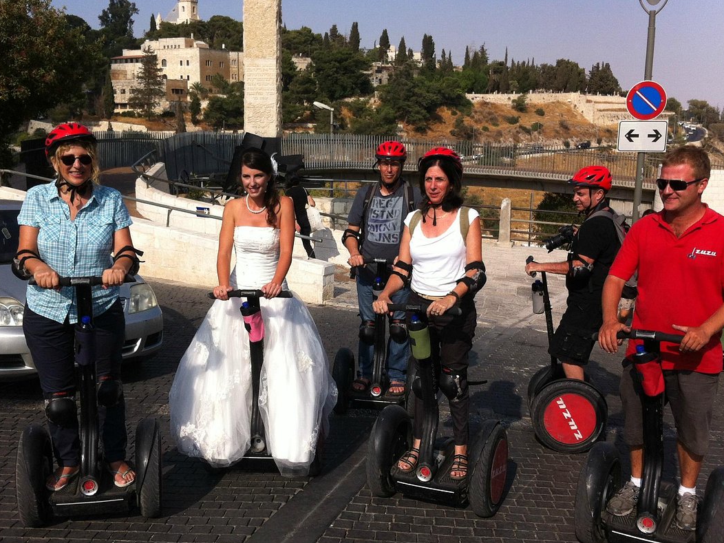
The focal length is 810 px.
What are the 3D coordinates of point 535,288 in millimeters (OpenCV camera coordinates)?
(1278, 122, 5987)

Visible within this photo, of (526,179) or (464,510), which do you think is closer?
(464,510)

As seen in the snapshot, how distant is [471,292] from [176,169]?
73.8 ft

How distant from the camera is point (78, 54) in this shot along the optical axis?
27129mm

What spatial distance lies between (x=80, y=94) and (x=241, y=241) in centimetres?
2624

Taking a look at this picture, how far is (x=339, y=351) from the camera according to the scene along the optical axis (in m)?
6.80

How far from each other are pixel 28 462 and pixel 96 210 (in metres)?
1.36

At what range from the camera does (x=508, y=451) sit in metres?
5.34

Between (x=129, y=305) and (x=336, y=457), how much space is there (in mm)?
2913

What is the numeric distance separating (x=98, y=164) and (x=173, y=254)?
336 inches

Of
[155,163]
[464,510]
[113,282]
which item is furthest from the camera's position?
[155,163]

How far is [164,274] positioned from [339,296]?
313cm

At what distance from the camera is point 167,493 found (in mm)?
4935

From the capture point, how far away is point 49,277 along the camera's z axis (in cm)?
397

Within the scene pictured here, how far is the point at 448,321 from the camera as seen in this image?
4.54 m

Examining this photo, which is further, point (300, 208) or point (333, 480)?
point (300, 208)

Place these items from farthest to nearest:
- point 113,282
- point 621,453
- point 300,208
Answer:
1. point 300,208
2. point 621,453
3. point 113,282

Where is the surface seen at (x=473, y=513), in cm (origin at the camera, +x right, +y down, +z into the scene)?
(65, 142, 476)

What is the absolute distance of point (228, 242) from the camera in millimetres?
5238

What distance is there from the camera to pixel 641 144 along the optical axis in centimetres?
1119

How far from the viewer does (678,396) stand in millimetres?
3978

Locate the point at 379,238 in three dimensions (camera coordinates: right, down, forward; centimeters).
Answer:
(14, -27, 667)

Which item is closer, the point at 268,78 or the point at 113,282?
the point at 113,282
